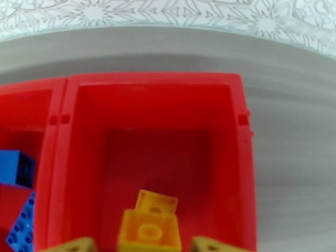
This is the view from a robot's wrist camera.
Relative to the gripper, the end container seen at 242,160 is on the right.
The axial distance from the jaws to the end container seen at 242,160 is 42 millimeters.
